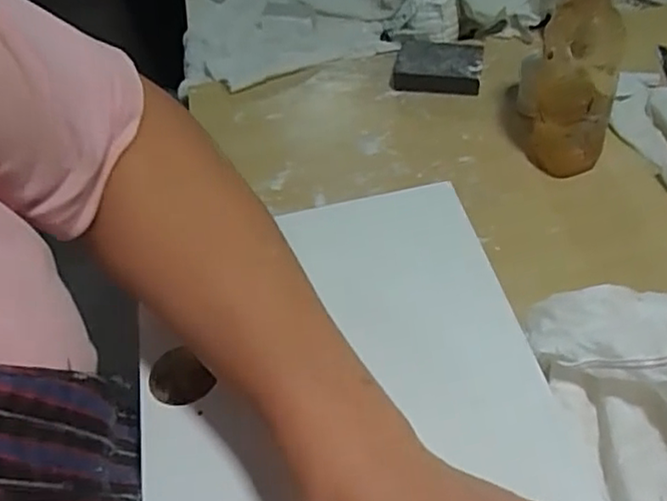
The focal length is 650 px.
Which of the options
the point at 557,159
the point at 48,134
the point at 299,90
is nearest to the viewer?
the point at 48,134

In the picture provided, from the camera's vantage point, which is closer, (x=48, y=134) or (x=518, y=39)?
(x=48, y=134)

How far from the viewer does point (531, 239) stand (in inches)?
23.51

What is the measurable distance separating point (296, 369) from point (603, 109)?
45.0 cm

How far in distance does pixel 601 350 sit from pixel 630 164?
13.99 inches

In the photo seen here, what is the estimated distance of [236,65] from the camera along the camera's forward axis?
2.734 ft

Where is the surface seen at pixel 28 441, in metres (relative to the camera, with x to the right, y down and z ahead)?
(-0.089, 0.056, 0.204)

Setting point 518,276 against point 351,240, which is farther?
point 518,276

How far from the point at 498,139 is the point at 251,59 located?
344 millimetres

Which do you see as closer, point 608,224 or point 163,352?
point 163,352

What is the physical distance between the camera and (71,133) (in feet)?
0.869

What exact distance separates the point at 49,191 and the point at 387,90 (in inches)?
20.55

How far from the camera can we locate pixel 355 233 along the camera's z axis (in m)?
0.389

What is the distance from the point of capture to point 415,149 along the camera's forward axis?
0.673m

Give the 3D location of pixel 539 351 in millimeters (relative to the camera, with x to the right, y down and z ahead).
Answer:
(118, 58, 360)

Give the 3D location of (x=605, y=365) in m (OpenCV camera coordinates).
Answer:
(0.152, 0.064, 0.345)

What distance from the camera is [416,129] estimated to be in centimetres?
69.7

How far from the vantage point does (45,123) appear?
0.257 meters

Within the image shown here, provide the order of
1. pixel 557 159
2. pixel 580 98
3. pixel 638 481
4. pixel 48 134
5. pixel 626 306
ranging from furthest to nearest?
1. pixel 557 159
2. pixel 580 98
3. pixel 626 306
4. pixel 638 481
5. pixel 48 134

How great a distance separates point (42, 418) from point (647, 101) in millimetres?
652

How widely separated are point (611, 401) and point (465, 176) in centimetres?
32.8

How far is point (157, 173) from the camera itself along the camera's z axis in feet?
0.995

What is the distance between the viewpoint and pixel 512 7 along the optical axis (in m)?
0.809
